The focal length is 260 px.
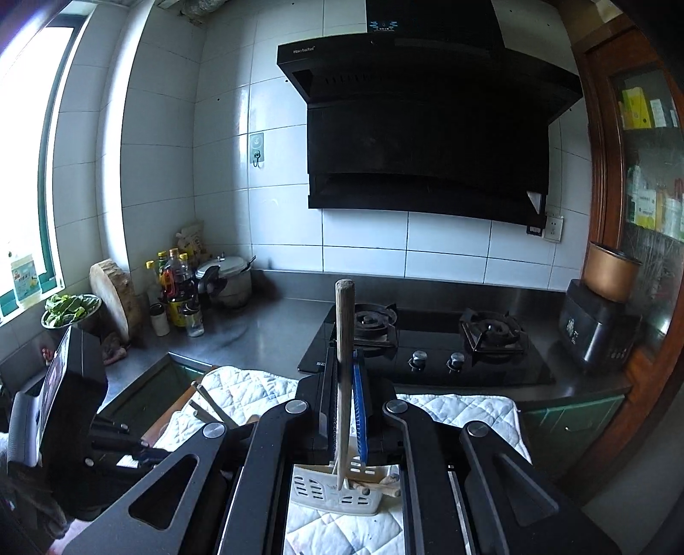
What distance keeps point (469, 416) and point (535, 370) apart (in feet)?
1.089

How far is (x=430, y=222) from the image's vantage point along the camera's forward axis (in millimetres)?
918

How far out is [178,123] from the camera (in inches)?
33.23

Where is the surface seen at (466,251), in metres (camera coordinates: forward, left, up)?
(0.922, -0.482, 0.150)

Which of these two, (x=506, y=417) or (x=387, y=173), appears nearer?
(x=506, y=417)

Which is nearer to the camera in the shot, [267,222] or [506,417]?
[506,417]

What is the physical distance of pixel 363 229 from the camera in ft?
3.222

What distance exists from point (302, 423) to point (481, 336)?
0.768 meters

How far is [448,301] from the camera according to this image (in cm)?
97.7

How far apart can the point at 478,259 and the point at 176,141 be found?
54.86 inches

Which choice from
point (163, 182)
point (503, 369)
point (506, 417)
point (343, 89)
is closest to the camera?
point (506, 417)

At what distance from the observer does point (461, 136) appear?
696mm

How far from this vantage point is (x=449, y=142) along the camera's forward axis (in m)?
0.714

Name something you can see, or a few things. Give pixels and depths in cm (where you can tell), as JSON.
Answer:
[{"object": "caddy", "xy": [338, 491]}, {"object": "gas hob", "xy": [428, 342], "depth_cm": 78.5}, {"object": "black range hood", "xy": [428, 141], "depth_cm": 73.1}, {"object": "pale chopstick", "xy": [344, 325], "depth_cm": 9.9}]

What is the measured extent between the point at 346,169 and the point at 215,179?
633mm

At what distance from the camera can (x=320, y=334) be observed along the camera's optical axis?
83.4 centimetres

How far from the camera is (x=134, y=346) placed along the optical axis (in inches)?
27.70

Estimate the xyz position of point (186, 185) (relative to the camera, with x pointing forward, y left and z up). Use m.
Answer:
(1.012, 0.725, 0.497)
